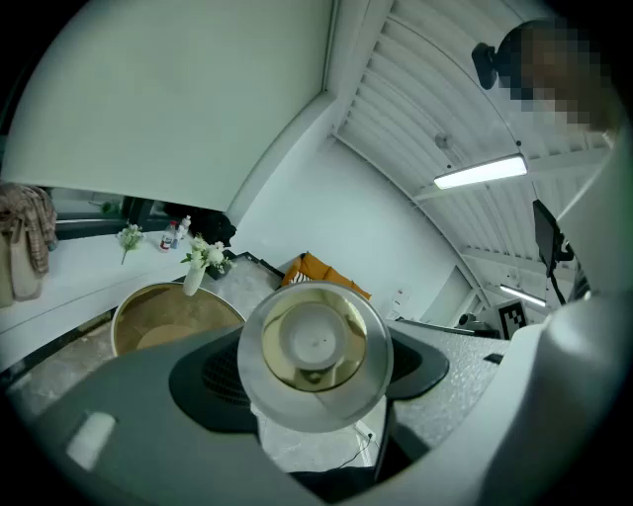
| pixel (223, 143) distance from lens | 2.8 ft. |
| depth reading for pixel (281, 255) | 8.8 ft. |
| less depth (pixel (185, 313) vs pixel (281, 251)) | Pixel (185, 313). |
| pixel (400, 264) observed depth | 9.4 ft. |
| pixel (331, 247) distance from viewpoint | 8.9 ft. |
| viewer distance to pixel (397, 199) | 8.7 ft. |
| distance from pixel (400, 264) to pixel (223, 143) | 10.9 ft. |
